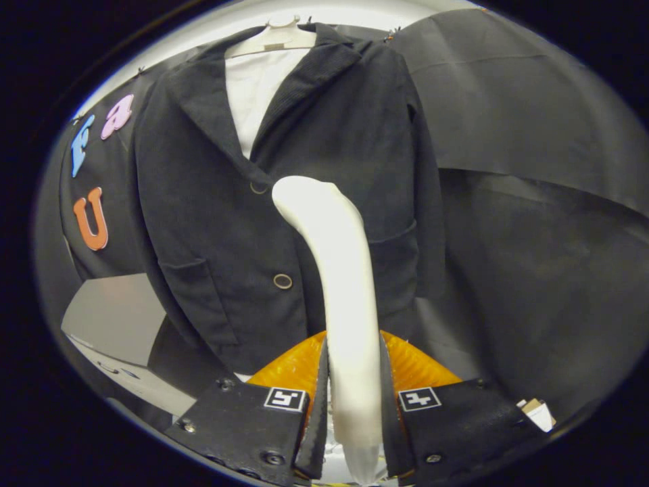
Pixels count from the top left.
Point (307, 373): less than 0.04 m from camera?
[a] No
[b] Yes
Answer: a
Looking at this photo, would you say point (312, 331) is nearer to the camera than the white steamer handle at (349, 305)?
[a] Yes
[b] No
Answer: b
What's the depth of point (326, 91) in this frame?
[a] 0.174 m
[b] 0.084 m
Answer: a
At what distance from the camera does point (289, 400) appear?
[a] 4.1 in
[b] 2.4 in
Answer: b
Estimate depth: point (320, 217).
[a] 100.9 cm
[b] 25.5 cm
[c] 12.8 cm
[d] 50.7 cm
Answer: c
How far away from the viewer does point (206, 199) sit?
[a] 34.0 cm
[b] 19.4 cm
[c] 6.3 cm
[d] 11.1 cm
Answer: b
